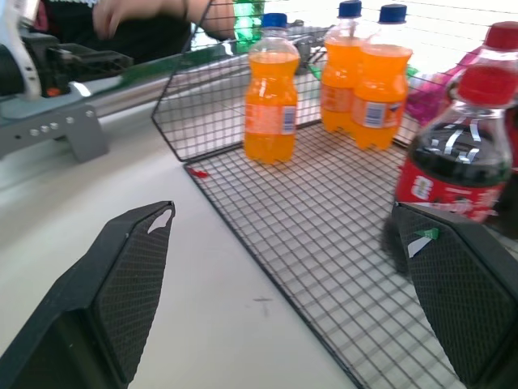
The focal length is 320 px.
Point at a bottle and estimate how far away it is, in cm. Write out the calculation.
Location: (270, 99)
Opposite edges: (249, 87), (296, 89)
Size in pixels = √((296 - 249)² + (89 - 87)²) = 47 px
Physical size ≈ 5.1 cm
Distance = focal length · physical size / size in pixels = 320 · 5.1 / 47 = 34.7 cm
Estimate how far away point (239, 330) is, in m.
0.227
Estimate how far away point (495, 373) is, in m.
0.062
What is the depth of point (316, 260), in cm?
27.3
